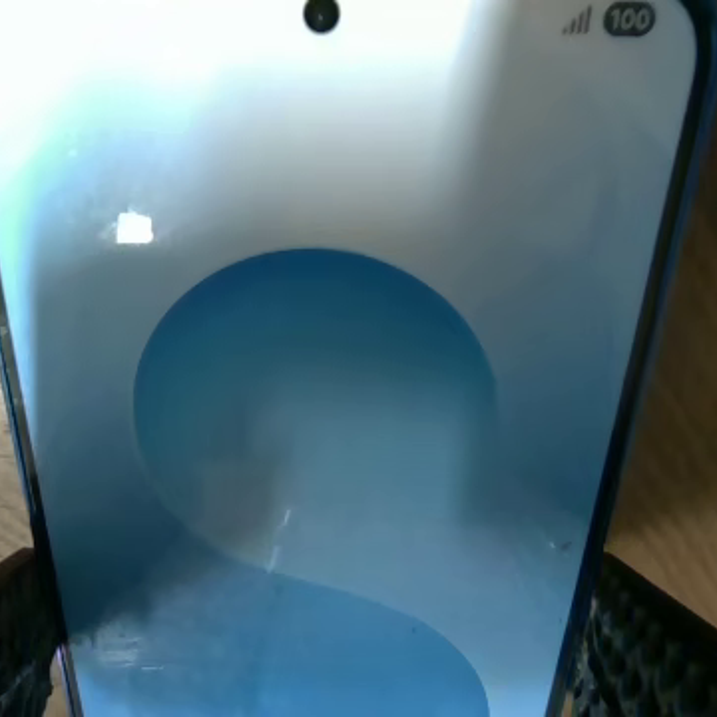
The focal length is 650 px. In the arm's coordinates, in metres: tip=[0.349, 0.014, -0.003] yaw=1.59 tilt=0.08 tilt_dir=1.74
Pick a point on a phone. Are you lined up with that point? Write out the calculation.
Phone: at (327, 202)
Where the gripper would land: (315, 587)
Error right in the picture ≈ 0.001 m
Error up in the picture ≈ 0.056 m
Picture right, in the arm's axes = (cos(yaw), sin(yaw)) = (cos(1.59), sin(1.59)) = (-0.019, 1.000)
Picture up, in the arm's axes = (-sin(yaw), cos(yaw)) = (-1.000, -0.019)
Move = error right × picture right + error up × picture up = 0.001 × (-0.019, 1.000) + 0.056 × (-1.000, -0.019) = (-0.056, 0.000) m
Target = tip + move = (0.349, 0.014) + (-0.056, 0.000) = (0.293, 0.014) m
Distance to move = √((-0.056)² + 0.000²) = 0.056 m
Lined up (within 0.02 m)? 0.056 ≥ 0.02, so no
